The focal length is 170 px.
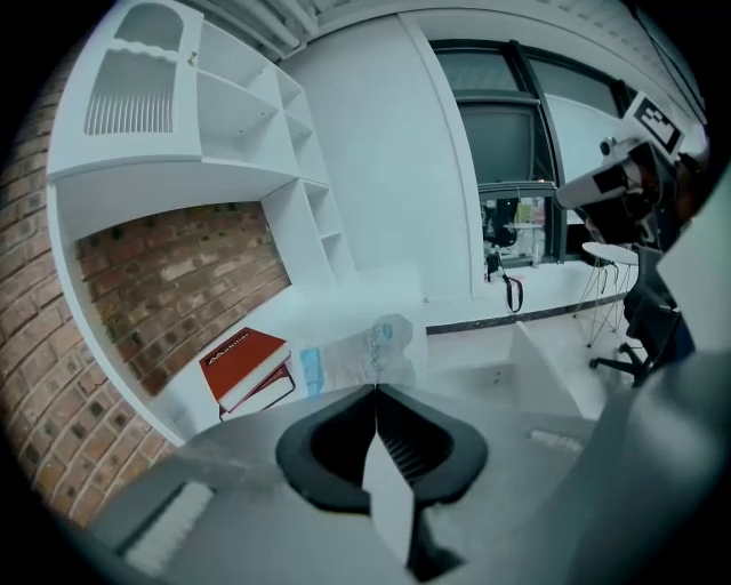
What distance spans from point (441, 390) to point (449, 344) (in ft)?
3.26

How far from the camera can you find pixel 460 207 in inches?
38.15

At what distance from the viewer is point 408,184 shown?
3.167 ft

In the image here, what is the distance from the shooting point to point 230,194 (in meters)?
0.44

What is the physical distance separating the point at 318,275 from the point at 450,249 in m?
0.90

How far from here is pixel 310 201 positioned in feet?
2.75

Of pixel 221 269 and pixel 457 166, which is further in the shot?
pixel 457 166

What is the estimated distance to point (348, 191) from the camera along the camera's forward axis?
1.04 meters

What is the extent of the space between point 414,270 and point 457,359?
31.59 inches

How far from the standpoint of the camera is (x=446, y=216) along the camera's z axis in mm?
1014

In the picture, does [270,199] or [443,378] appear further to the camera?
[270,199]

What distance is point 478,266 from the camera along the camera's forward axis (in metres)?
1.11

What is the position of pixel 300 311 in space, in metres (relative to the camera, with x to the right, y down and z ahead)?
(-0.265, 0.059, 0.630)

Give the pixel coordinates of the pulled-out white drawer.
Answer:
(537, 366)

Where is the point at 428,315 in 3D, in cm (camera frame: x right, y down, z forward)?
(47.9, 16.4, 136.7)

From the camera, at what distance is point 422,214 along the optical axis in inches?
40.70

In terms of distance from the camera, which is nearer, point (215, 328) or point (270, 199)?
point (215, 328)

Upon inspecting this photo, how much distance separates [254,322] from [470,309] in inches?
55.79
